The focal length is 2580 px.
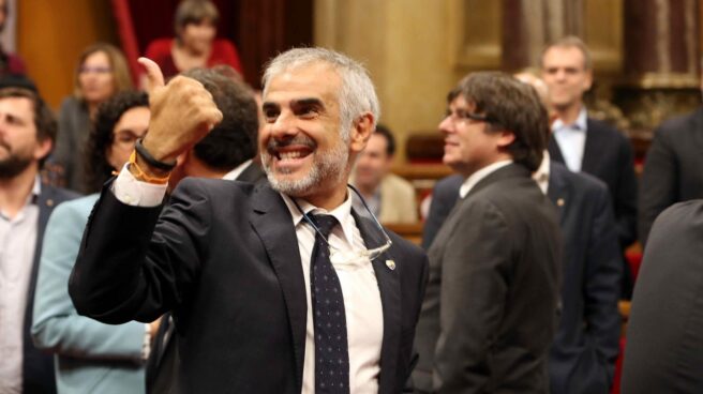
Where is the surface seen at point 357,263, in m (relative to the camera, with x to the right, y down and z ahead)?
(0.01, 0.14, 5.25)

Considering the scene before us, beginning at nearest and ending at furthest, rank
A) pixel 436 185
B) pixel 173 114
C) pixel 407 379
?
pixel 173 114
pixel 407 379
pixel 436 185

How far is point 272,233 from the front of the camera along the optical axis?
16.4 ft

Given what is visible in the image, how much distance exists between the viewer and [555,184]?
8977 millimetres

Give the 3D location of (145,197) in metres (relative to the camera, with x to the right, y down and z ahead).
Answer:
(-0.35, 0.00, 4.33)

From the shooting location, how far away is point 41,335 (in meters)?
6.75

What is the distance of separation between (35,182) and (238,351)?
3549 mm

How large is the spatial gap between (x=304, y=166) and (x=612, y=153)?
612 centimetres

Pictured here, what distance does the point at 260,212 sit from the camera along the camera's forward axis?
5074 mm

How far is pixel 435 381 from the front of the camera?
6.88m

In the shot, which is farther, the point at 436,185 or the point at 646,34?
the point at 646,34

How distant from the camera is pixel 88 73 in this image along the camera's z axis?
12.3m

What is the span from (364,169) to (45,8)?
4355mm

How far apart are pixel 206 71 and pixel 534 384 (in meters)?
1.27

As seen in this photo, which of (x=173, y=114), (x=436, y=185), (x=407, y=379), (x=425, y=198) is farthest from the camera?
(x=425, y=198)

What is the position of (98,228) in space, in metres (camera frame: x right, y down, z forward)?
(-0.43, 0.05, 4.34)

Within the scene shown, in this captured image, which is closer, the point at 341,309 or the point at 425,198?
the point at 341,309

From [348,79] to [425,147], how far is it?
34.0ft

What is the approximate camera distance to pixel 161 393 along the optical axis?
5676 millimetres

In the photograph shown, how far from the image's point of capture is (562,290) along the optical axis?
28.6 feet

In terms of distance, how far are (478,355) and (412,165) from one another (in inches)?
340

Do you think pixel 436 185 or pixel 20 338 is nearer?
pixel 20 338

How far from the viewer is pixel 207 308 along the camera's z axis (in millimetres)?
4867
